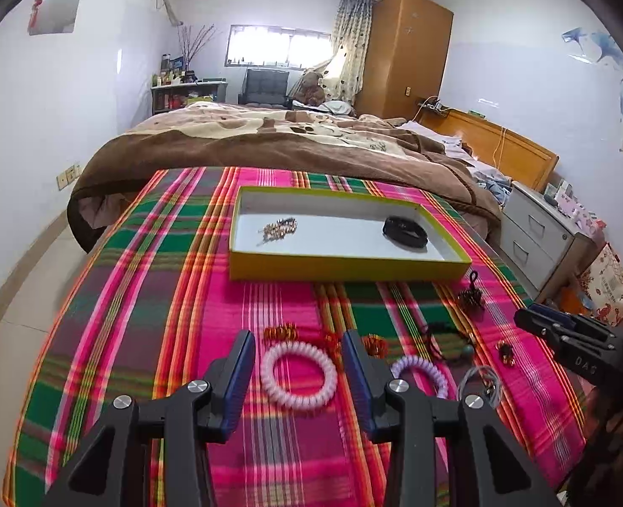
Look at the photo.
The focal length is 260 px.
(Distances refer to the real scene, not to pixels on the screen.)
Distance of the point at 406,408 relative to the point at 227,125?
1068 mm
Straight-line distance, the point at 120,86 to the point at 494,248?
2686 mm
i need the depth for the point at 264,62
2313 mm
